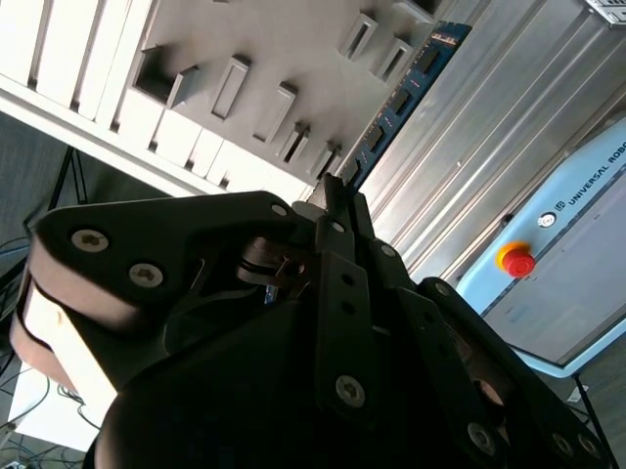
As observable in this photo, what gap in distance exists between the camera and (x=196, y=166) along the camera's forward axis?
401 millimetres

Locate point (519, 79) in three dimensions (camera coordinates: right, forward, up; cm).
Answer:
(19.1, 35.1, 13.9)

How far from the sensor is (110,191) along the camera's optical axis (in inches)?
51.72

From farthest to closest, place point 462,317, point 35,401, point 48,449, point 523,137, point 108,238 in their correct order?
point 48,449 > point 35,401 > point 523,137 > point 462,317 > point 108,238

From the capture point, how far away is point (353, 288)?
0.316ft

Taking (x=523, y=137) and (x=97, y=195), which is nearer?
(x=523, y=137)

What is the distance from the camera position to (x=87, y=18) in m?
0.332

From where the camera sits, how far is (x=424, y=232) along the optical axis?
43.5 cm

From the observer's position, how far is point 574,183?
1.184ft

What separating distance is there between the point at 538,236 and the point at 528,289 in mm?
73

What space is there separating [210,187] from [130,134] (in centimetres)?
9.3

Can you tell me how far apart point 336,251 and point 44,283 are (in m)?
0.072

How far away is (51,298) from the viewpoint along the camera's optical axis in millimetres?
74

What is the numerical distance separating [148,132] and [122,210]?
0.333 metres

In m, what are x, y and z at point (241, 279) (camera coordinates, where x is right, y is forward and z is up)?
(-0.021, 0.113, -0.014)

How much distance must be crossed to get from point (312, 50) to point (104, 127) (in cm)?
21.8

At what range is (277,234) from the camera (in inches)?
4.49

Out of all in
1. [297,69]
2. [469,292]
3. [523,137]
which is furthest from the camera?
[469,292]

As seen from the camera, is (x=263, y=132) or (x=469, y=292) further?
(x=469, y=292)

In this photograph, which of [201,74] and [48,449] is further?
[48,449]

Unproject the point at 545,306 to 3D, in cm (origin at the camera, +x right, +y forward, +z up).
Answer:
(27.0, 44.4, -8.7)

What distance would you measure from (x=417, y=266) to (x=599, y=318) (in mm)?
234

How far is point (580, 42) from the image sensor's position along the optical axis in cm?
33.6
